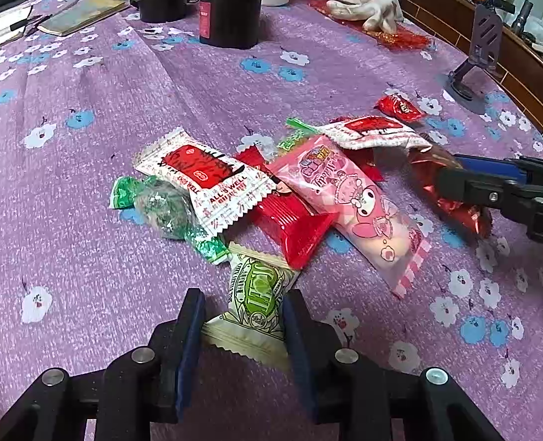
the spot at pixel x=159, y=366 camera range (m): 0.073
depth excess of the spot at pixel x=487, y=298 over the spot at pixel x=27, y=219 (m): 0.028
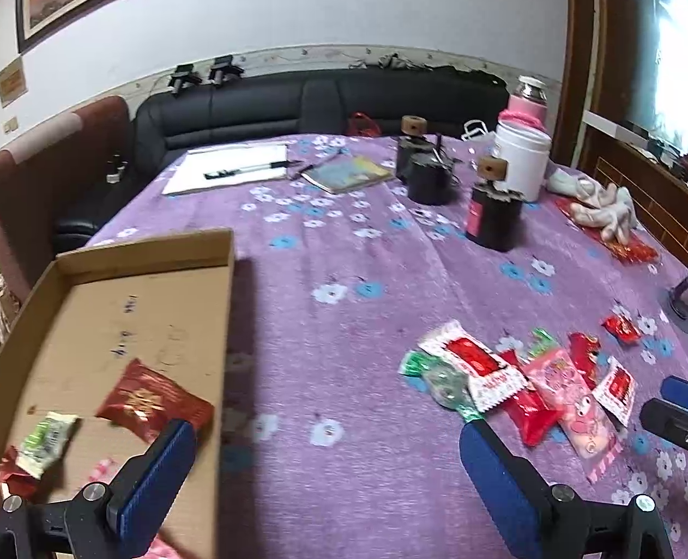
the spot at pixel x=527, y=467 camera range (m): 0.074
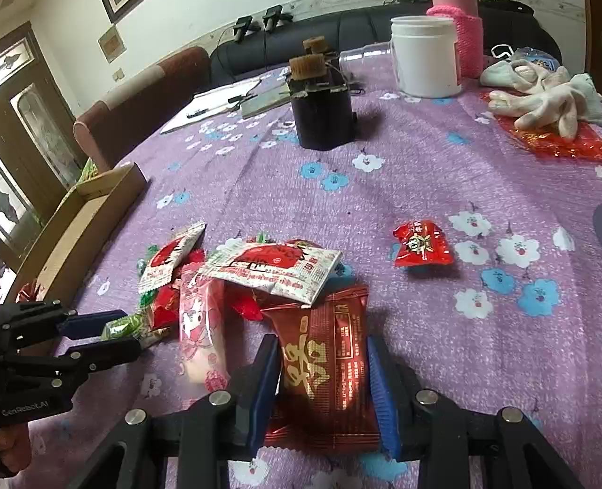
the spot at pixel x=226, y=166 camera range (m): 0.303
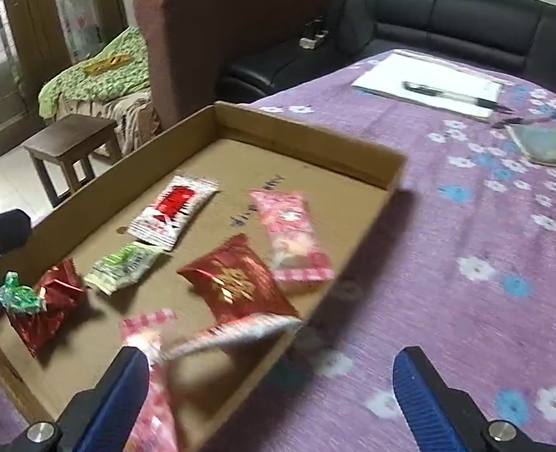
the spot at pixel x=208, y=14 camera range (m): 1.208
